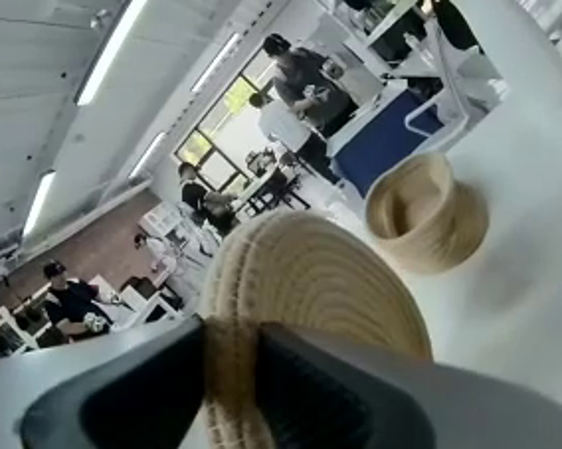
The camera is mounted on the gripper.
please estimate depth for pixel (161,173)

465.5 cm

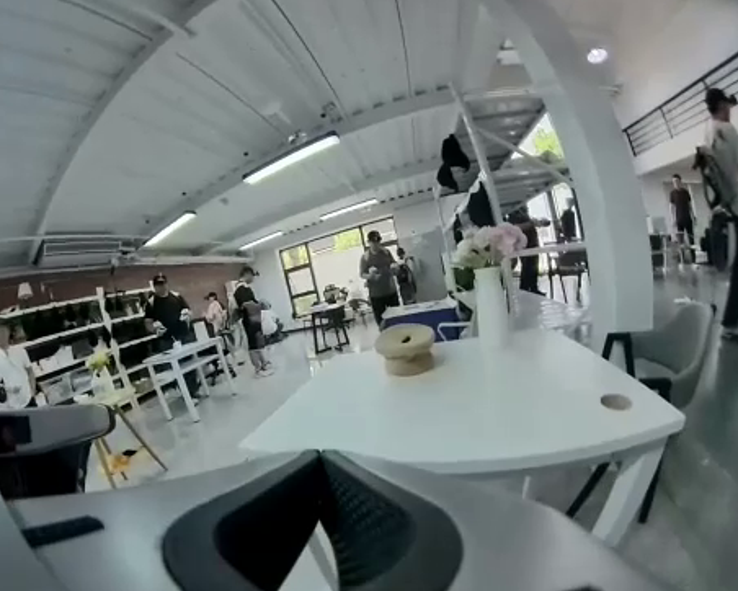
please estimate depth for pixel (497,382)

50.8 cm

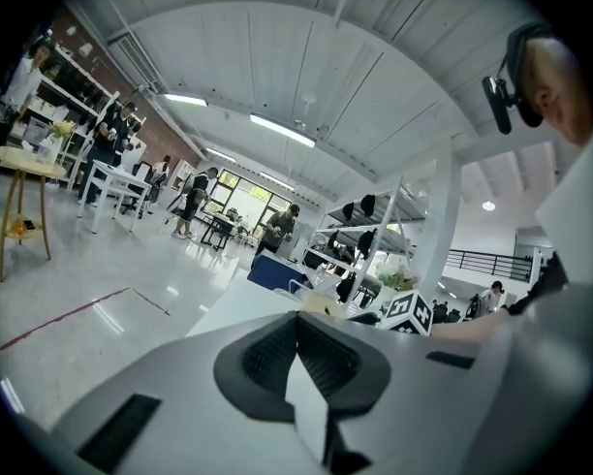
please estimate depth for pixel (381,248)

178.4 cm

